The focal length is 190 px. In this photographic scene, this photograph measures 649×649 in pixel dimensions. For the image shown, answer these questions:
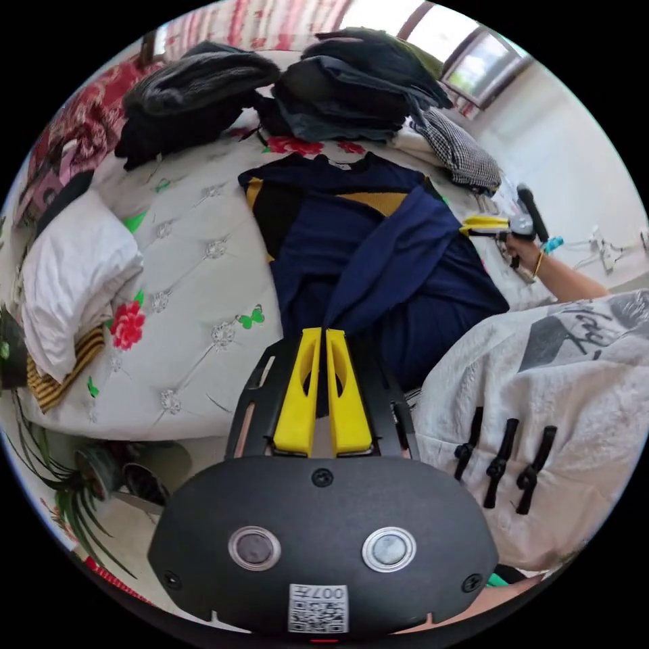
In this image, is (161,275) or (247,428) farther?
(161,275)

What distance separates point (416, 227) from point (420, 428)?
323 mm

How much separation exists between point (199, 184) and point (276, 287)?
0.281 metres

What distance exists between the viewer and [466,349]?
0.217 m

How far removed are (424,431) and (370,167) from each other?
0.519 metres

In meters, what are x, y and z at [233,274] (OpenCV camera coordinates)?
(-0.126, -0.076, 0.234)

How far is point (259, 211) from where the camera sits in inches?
9.88

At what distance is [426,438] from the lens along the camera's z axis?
17.1cm

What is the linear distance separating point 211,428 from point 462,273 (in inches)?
20.06

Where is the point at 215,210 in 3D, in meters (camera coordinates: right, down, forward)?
(-0.183, -0.198, 0.245)

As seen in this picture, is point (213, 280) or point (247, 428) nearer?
point (247, 428)

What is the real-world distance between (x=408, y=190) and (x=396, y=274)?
28.0cm

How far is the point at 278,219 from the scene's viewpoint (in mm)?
255

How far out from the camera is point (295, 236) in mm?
255

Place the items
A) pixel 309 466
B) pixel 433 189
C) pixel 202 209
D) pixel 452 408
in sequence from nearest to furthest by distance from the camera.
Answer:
pixel 309 466 → pixel 452 408 → pixel 202 209 → pixel 433 189

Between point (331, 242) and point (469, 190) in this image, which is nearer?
point (331, 242)

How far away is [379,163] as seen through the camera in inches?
13.96

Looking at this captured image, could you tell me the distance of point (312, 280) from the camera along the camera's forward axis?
0.808ft

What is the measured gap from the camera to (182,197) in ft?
0.768

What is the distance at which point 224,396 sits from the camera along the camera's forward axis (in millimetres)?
201

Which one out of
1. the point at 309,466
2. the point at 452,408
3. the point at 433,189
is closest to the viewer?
the point at 309,466

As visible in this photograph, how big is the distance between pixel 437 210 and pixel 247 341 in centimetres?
45.4

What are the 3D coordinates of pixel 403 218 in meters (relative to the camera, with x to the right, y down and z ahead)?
(0.138, -0.199, 0.288)
